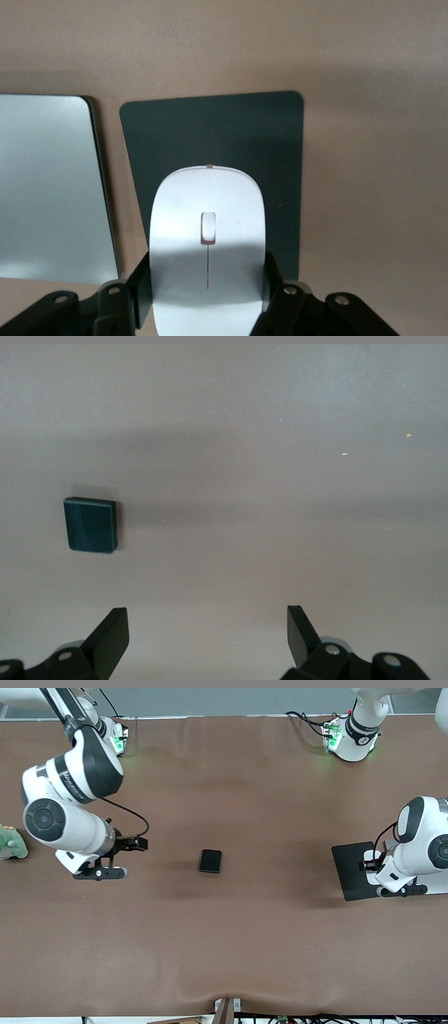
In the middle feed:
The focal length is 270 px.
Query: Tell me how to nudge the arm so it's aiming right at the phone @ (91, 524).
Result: I'd say 187mm to the left and 14mm up.
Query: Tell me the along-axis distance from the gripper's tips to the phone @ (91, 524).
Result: The phone @ (91, 524) is 242mm ahead.
